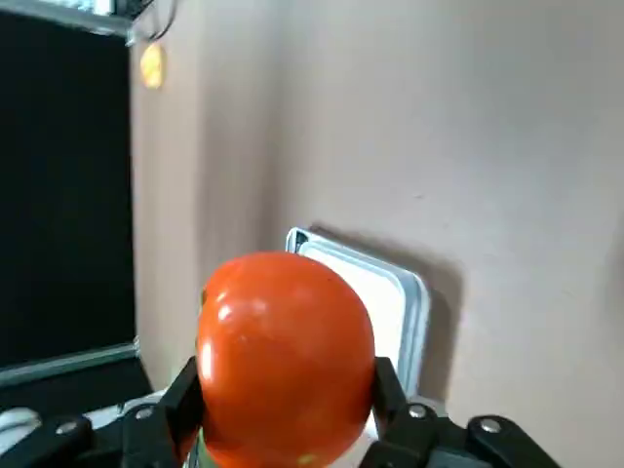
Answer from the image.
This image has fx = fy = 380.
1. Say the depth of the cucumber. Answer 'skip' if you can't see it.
skip
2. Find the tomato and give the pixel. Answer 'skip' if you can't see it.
<285, 356>
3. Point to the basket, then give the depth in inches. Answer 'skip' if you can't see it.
skip
